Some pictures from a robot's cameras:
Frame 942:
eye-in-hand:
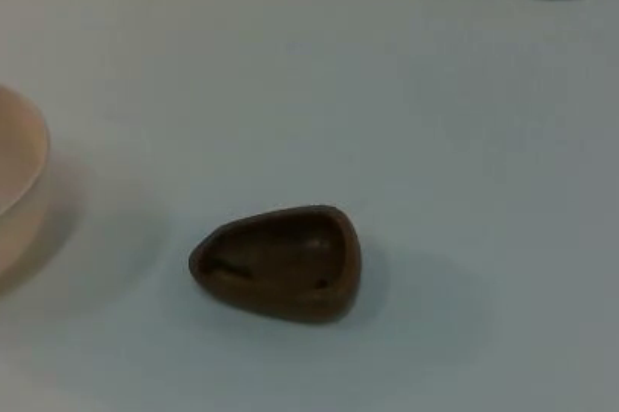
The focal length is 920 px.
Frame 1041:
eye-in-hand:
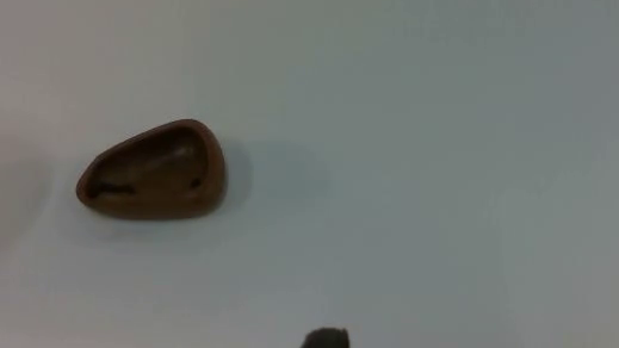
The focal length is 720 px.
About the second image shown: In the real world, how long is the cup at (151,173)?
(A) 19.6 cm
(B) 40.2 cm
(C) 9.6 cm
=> (C)
